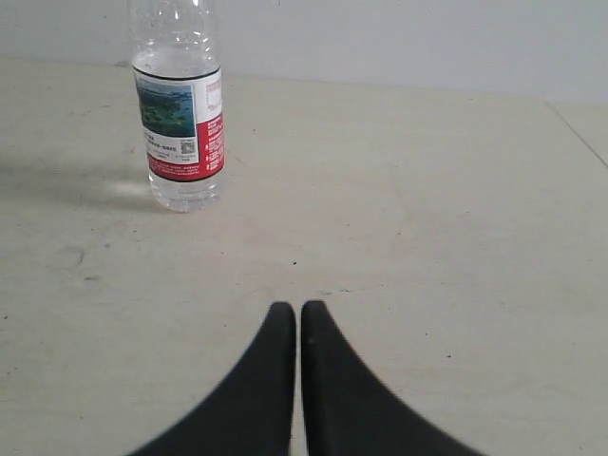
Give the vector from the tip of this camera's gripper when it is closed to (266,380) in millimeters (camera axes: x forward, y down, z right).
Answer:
(-40, -2, -6)

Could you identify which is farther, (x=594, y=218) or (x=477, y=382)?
(x=594, y=218)

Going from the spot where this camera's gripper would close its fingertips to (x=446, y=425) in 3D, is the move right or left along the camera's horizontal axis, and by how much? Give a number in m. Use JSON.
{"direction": "right", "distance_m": 0.084}

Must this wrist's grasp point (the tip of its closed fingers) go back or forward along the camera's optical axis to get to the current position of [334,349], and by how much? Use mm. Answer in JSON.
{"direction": "back", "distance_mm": 29}

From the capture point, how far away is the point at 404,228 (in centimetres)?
41.6

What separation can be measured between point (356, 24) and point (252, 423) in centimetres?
61.1

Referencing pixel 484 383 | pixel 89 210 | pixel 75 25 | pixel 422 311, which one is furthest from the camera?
pixel 75 25

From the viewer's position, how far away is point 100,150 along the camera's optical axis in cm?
47.8

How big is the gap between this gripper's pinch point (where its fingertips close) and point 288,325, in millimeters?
18

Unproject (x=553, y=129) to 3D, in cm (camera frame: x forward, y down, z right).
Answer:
(60.1, -10.0, 31.9)

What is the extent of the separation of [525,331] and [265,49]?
47.2 centimetres

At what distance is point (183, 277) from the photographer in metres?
0.349

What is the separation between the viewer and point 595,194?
48.6cm

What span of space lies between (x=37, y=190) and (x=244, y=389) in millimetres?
411

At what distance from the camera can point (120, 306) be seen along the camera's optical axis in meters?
0.324

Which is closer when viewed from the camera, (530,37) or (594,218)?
(594,218)

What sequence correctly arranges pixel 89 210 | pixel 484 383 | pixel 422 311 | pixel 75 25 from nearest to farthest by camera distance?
1. pixel 484 383
2. pixel 422 311
3. pixel 89 210
4. pixel 75 25

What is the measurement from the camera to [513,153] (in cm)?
54.1

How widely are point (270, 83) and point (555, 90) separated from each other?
1.314 ft

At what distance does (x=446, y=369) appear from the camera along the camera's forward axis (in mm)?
304

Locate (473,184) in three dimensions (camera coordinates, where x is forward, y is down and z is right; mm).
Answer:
(481, -24, 175)

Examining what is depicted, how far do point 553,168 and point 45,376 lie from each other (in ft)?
1.680

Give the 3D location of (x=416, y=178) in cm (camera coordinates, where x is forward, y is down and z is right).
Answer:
(48.4, -3.1, 11.8)

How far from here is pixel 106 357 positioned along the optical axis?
0.292 m

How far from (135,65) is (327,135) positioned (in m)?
0.253

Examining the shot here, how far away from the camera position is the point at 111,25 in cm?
61.5
